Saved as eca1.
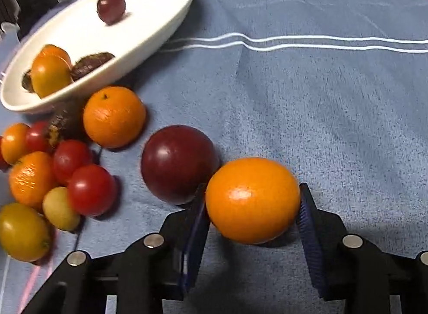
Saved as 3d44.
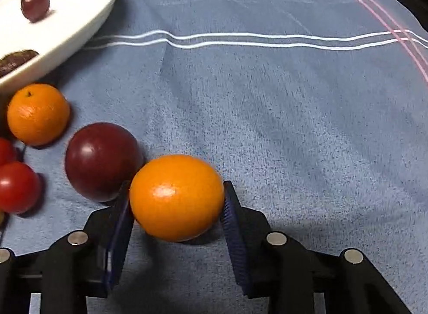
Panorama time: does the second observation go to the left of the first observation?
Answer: no
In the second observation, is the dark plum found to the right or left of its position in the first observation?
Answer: left
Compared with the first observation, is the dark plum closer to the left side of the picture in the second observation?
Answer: yes
